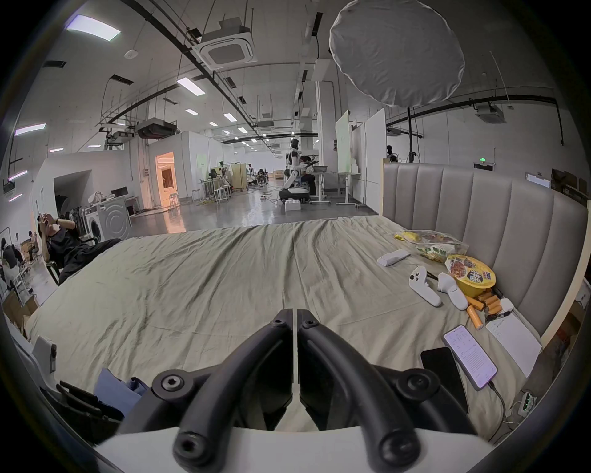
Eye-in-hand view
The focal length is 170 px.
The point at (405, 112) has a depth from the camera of 5.43 metres.
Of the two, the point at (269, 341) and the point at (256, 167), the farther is the point at (256, 167).
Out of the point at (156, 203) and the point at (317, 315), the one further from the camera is the point at (156, 203).
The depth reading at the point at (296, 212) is 3.39 metres.
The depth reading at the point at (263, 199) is 5.04 metres.
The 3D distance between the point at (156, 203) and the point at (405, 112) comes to 11.27 metres.
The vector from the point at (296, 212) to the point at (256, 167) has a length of 4.33 metres.
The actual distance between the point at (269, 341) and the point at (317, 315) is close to 0.33 metres.
